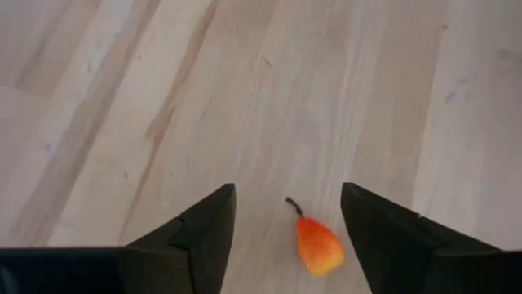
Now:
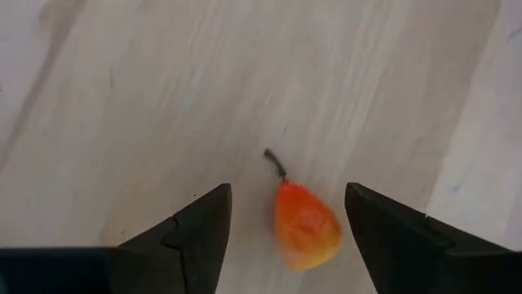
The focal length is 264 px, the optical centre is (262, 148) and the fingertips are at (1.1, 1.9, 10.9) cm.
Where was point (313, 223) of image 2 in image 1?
[322, 241]
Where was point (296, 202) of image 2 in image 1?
[310, 229]
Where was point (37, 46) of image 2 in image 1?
[144, 153]
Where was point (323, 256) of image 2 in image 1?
[331, 263]
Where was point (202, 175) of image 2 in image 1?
[247, 220]
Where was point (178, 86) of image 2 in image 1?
[227, 164]
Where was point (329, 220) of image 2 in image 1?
[333, 239]
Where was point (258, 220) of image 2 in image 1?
[288, 249]
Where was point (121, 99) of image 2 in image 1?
[194, 176]
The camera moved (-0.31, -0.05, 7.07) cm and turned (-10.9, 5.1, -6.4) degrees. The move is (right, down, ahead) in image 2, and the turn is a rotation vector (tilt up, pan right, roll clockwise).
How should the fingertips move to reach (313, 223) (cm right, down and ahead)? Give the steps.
Match in image 1: (322, 241)
Lens distortion: small
Without the rotation = (322, 241) rotated by (10.9, -5.1, 6.4) degrees = (288, 191)
Disparity in y = 191 - 223 = -32 px
Pixels from centre = 191 - 148 = 43 px
Depth = (focal length * move down - pixels from centre * move ahead) / disparity = (264 * (-0.05) - 43 * 7.07) / (-32) = (-13.2 - 304.01) / (-32) = -317.21 / (-32) = 9.9 cm
Right of the camera = (x - centre x) * depth / focal length = (313 - 262) * 9.9 / 264 = 1.9 cm
Down from the camera = (y - centre y) * depth / focal length = (223 - 148) * 9.9 / 264 = 2.8 cm
From the fingertips = (right, down, depth) - fingertips = (1.9, 2.8, 9.9) - (1.1, 1.9, 10.9) = (0.8, 0.9, -1.0) cm
If I closed now, would that point be between the fingertips? yes
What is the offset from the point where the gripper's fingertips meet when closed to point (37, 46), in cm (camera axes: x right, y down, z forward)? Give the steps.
Match in image 1: (144, 153)
Lens distortion: small
Without the rotation = (144, 153) rotated by (10.9, -5.1, 6.4) degrees = (115, 86)
Disparity in x = 115 - 37 = 78 px
Pixels from centre = 115 - 262 = -147 px
Depth = (focal length * move right - pixels from centre * move ahead) / disparity = (264 * (-0.31) - (-147) * 7.07) / 78 = (-81.84 - (-1039.29)) / 78 = 957.45 / 78 = 12.3 cm
Right of the camera = (x - centre x) * depth / focal length = (37 - 262) * 12.3 / 264 = -10.5 cm
Down from the camera = (y - centre y) * depth / focal length = (46 - 148) * 12.3 / 264 = -4.8 cm
From the fingertips = (right, down, depth) - fingertips = (-10.5, -4.8, 12.3) - (1.1, 1.9, 10.9) = (-11.6, -6.7, 1.4) cm
If I closed now, would that point be between the fingertips? no
